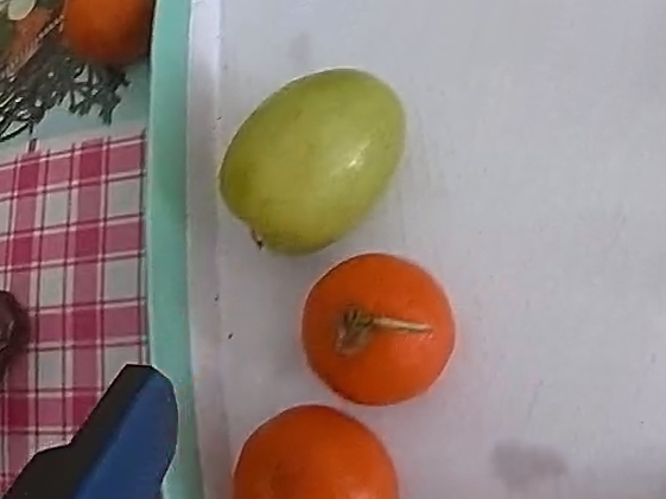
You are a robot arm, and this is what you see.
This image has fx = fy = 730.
if the fingers only open to 2.4 cm, is the green fruit at (316, 152) too wide for them? Answer yes or no.
yes
which way does the white tray at (613, 173) need to move to get to the green fruit at (316, 152)? left or right?
left
In comparison with the white tray at (613, 173), is the orange at (316, 484) positioned left or right in the photo?
left
To drag the orange at (316, 484) across to the green fruit at (316, 152), does it go up or down in the image?
up
